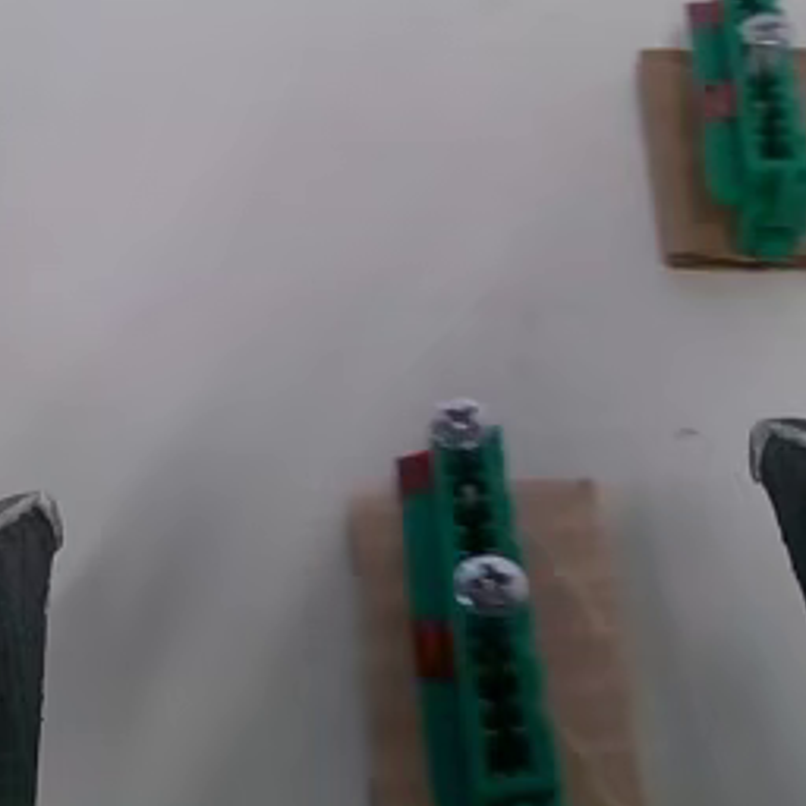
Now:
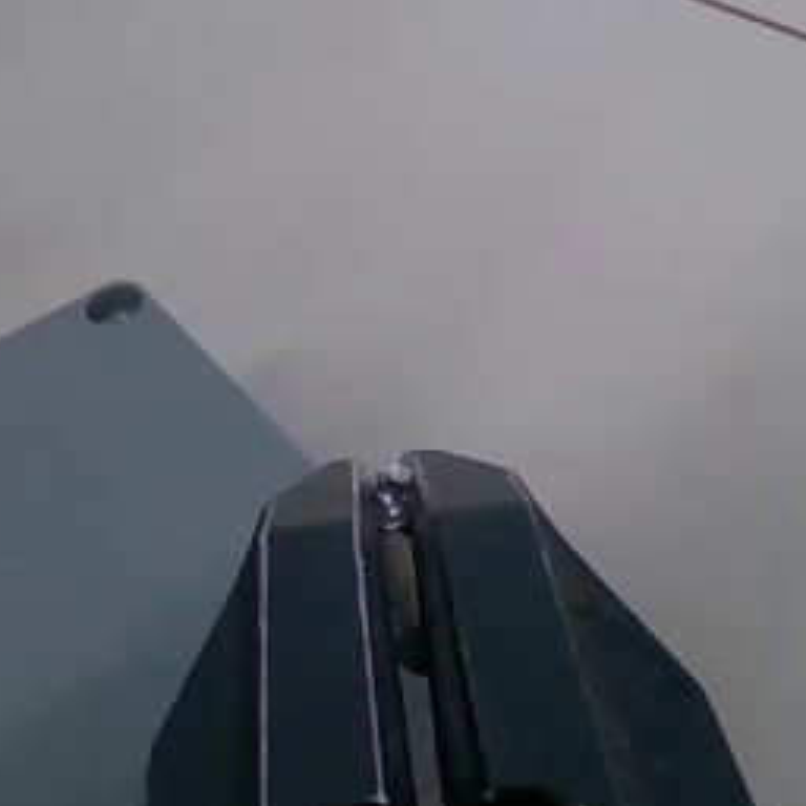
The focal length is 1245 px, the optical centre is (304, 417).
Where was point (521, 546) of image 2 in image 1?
on the gripper
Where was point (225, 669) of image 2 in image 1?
on the gripper
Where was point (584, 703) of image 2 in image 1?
on the gripper
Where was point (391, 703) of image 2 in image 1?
on the gripper
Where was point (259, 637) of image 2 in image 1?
on the gripper
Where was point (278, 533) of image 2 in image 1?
on the gripper
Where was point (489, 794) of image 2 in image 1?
on the gripper
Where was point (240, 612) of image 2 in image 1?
on the gripper
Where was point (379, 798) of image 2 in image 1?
on the gripper
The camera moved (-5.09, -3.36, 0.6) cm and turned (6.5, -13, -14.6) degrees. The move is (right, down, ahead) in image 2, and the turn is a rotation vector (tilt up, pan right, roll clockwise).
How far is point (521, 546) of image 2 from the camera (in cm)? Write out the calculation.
Match in image 1: it moves with the camera, so can't triangulate
Depth by eye ≈ 7.9 cm
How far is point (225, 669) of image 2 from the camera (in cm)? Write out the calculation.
Match in image 1: it moves with the camera, so can't triangulate
Depth by eye ≈ 7.4 cm
